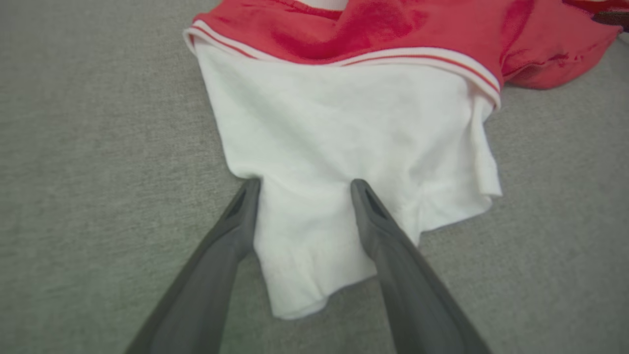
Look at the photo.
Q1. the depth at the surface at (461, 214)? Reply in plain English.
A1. Somewhere near 99 millimetres.

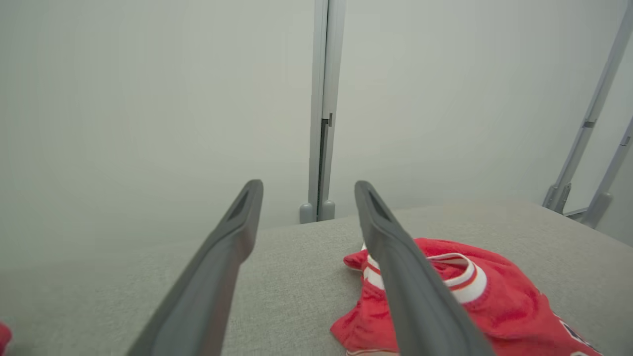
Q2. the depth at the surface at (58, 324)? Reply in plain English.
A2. Somewhere near 229 millimetres.

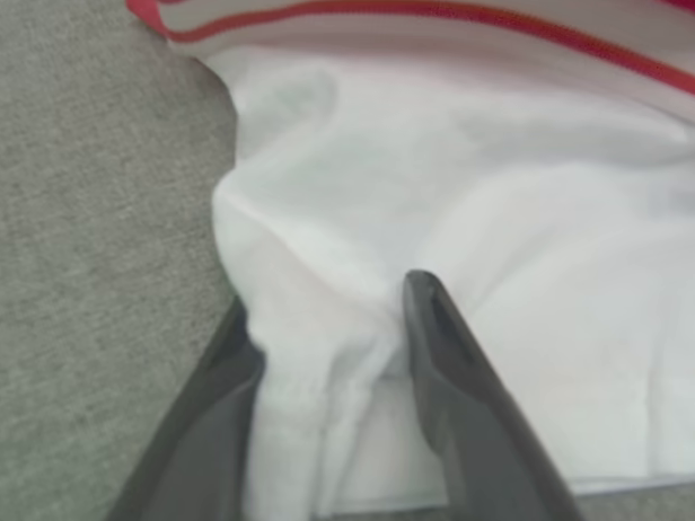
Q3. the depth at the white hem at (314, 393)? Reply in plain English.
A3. Somewhere near 87 millimetres.

